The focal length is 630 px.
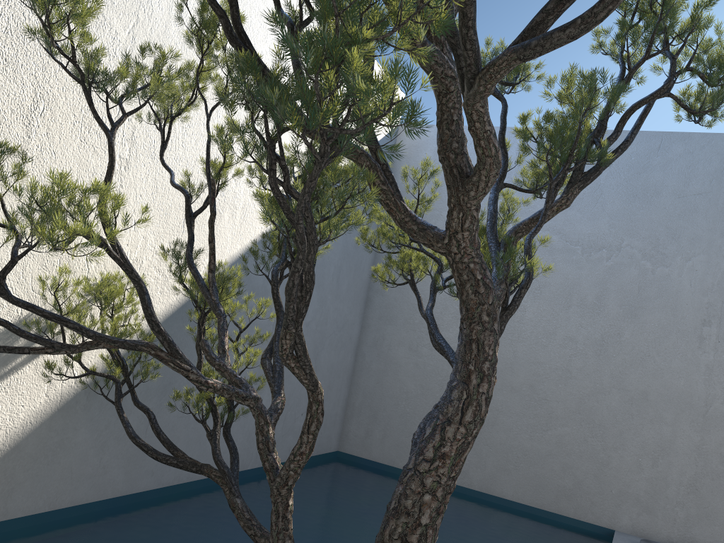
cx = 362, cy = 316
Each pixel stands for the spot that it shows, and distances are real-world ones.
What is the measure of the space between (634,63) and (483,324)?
1109 mm

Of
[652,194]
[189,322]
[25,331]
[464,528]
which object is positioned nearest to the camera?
[25,331]

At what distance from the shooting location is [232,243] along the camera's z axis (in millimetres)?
3495

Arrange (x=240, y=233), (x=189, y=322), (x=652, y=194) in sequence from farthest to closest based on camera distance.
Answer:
(x=652, y=194)
(x=240, y=233)
(x=189, y=322)

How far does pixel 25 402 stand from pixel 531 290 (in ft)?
11.1

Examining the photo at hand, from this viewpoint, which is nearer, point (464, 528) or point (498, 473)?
point (464, 528)

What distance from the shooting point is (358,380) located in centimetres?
513

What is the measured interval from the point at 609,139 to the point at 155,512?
257 centimetres

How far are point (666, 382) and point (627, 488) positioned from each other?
0.76 meters

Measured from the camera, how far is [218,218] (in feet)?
11.0

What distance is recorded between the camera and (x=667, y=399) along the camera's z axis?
13.7 ft

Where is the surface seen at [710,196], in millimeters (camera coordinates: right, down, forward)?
(2326, -806, 4177)

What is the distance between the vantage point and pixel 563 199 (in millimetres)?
2052

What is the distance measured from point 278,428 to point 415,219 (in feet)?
8.82

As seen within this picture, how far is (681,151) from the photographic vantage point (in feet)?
14.0

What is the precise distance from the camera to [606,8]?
3.26 ft

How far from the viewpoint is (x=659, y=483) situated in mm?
4136

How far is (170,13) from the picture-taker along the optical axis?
9.29ft

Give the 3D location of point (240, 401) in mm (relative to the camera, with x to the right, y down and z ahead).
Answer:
(-385, 268, 1984)

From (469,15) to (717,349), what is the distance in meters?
3.70

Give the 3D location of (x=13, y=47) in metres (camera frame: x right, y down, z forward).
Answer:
(-1.24, -0.96, 2.22)

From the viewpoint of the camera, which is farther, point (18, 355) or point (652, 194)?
point (652, 194)

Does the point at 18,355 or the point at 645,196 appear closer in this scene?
the point at 18,355
